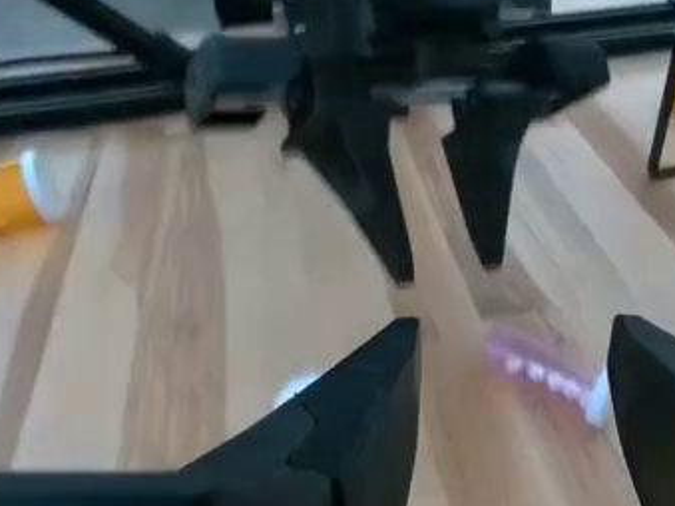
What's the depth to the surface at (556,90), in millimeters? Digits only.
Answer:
278
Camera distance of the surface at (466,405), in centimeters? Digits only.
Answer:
29.7
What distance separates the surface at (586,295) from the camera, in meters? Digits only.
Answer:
0.339
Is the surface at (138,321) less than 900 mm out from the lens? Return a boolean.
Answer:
True
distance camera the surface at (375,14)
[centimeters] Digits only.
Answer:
24.5
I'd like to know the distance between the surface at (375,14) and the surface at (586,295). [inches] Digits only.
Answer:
7.6
